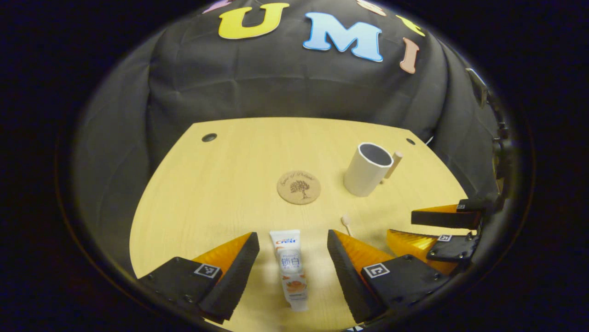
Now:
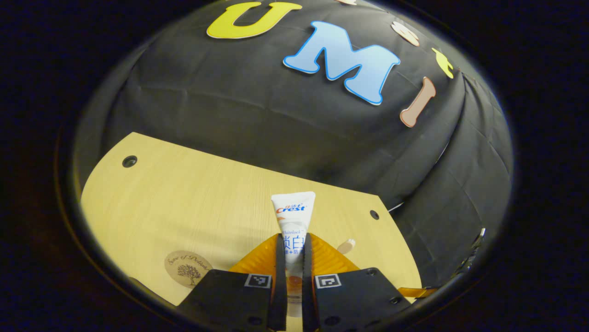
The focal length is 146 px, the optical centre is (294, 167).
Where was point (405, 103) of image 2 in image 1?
[400, 57]
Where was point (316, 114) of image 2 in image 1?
[341, 75]
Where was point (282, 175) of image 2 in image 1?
[334, 119]
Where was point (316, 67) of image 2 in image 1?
[328, 45]
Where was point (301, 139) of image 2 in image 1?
[338, 94]
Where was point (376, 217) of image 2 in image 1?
[413, 143]
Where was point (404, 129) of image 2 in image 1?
[408, 75]
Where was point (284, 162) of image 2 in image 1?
[331, 113]
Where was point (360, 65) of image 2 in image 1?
[356, 38]
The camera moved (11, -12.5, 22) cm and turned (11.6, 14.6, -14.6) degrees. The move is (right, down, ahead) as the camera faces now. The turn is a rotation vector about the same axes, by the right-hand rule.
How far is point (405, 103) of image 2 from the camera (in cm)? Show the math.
Match in image 1: (400, 57)
Lens distortion: too large to triangulate
Depth ≈ 50.2 cm
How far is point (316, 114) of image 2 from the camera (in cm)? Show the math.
Match in image 1: (341, 75)
Lens distortion: too large to triangulate
Depth ≈ 54.8 cm
